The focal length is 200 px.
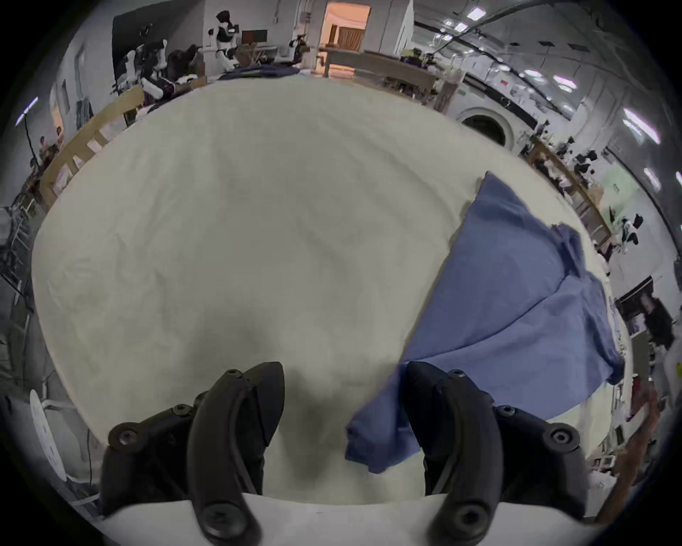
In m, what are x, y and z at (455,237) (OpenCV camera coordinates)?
(0.118, -0.037, 0.187)

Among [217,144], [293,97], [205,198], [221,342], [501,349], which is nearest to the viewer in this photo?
[221,342]

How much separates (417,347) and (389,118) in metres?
0.452

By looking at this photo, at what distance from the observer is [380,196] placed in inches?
7.65

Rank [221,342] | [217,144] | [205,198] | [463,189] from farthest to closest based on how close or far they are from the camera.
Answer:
[463,189]
[217,144]
[205,198]
[221,342]

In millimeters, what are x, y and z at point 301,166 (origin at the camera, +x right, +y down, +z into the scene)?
(-44, -117, 199)

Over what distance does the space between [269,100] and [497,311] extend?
53.2cm

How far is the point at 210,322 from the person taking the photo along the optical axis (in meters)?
0.112

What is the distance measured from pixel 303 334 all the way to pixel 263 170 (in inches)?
6.77

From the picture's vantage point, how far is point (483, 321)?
0.145 m

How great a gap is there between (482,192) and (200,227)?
34.4cm

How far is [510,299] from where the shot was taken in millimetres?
158

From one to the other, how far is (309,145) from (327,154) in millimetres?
32

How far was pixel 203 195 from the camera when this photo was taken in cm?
16.0

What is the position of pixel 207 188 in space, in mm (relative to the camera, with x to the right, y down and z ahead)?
(-135, -86, 165)

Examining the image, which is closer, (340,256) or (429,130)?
(340,256)

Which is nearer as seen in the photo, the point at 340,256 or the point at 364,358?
the point at 364,358

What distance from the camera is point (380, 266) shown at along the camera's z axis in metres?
0.153

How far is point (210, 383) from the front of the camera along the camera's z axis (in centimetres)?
9.6

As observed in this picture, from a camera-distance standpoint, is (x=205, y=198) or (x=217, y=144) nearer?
(x=205, y=198)

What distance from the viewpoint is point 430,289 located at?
0.498 ft

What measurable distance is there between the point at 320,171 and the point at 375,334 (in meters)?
0.172

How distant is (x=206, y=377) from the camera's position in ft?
0.318
